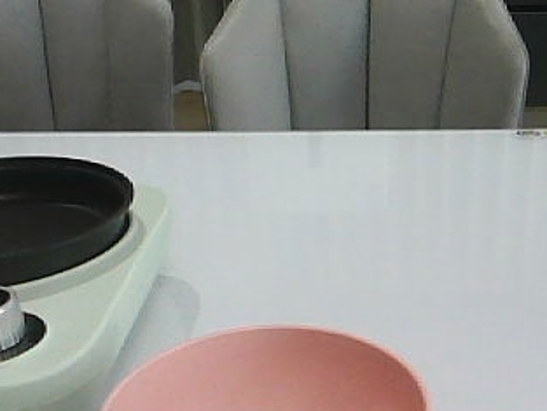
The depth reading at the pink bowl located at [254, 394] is 39.9cm.
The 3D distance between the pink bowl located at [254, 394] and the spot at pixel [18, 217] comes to 23.2cm.
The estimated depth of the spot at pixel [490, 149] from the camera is 83.9cm.
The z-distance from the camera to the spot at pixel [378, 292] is 56.8cm.
